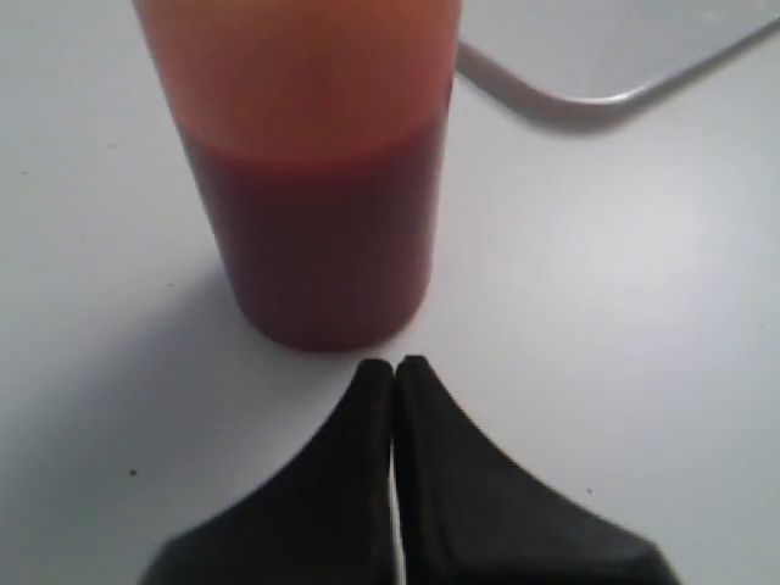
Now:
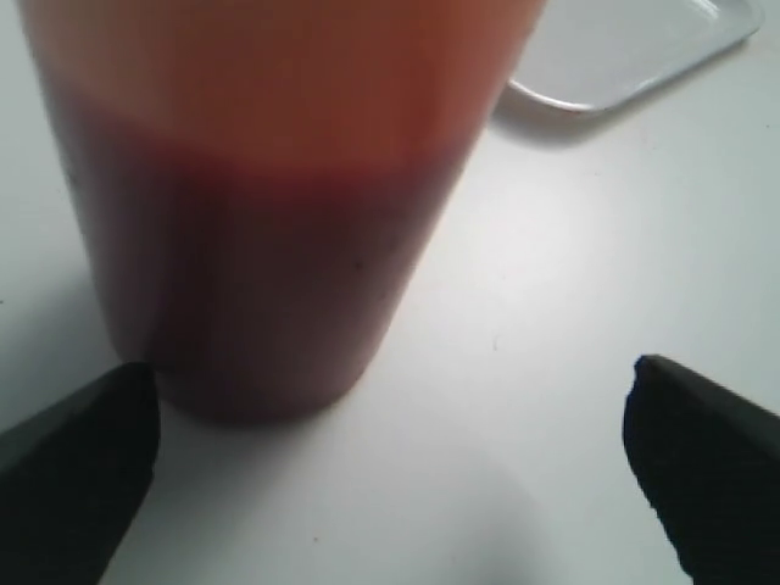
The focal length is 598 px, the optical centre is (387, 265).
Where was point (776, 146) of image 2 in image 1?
out of view
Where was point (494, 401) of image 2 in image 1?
[519, 337]
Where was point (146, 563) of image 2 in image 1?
[266, 442]
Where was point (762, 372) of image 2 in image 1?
[777, 305]
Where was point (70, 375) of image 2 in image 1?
[214, 329]
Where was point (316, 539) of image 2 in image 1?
hidden
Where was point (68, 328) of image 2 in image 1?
[212, 299]
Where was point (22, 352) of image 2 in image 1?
[185, 316]
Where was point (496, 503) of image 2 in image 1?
[517, 409]
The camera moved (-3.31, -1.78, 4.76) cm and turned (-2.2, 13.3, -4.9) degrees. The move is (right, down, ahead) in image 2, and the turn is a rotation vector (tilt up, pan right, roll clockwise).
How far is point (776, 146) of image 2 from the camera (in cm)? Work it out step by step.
Same point in image 1: out of view, so can't triangulate
Depth by eye ≈ 25.3 cm
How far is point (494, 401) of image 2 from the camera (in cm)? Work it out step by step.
Same point in image 1: (519, 337)
Lens distortion: small
With the camera's turn undone = (519, 337) rotated by (2.2, -13.3, 4.9) degrees = (373, 317)
Shift in x = 373 − 494 = -121 px
Pixels from centre = 373 − 387 = -14 px
Depth = (focal length × move right − pixels from centre × move ahead) ÷ shift = (598 × (-3.31) − (-14) × 4.76) ÷ (-121) = (-1979.38 − (-66.64)) ÷ (-121) = -1912.74 ÷ (-121) = 15.8 cm
